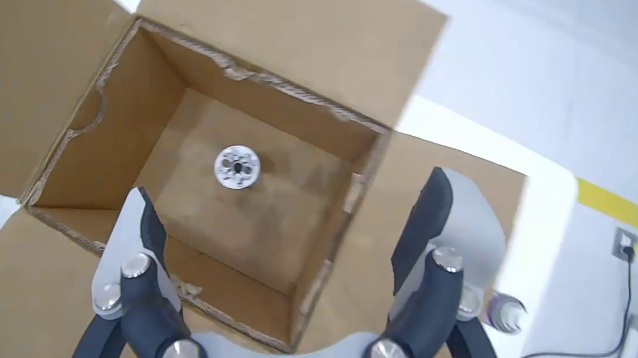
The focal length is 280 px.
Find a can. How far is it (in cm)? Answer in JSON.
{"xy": [504, 312], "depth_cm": 29.9}
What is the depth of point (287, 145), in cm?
43.4
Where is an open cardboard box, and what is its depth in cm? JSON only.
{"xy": [289, 29], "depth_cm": 28.0}
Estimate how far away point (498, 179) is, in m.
0.242
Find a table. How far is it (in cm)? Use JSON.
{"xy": [472, 136], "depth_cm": 44.0}
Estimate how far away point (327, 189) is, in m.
0.421
